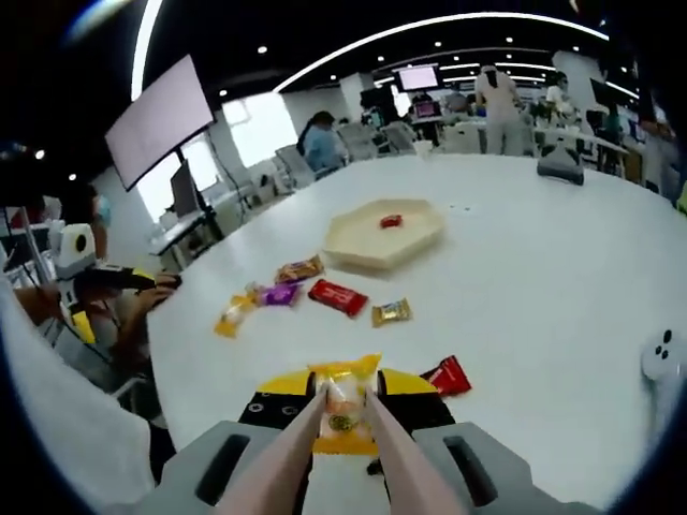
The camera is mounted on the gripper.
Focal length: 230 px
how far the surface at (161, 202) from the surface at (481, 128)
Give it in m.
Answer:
5.08 m
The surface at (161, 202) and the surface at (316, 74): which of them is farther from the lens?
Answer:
the surface at (316, 74)
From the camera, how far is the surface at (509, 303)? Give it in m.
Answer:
0.20 m
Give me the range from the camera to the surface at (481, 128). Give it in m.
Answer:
1.77 m
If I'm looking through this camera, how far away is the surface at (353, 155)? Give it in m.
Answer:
2.44 m
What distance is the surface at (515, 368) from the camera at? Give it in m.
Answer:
0.15 m
